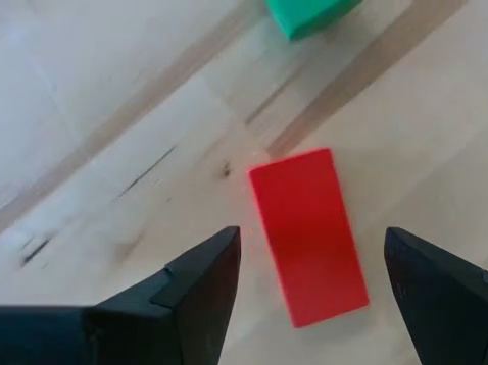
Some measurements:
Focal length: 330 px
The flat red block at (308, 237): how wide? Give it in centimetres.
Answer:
3.0 cm
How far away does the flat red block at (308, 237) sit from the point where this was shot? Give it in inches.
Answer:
4.7 in
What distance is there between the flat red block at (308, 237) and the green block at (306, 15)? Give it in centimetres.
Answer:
7.4 cm
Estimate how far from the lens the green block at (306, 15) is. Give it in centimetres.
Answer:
10.4 cm
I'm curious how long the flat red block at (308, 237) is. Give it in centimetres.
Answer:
6.2 cm
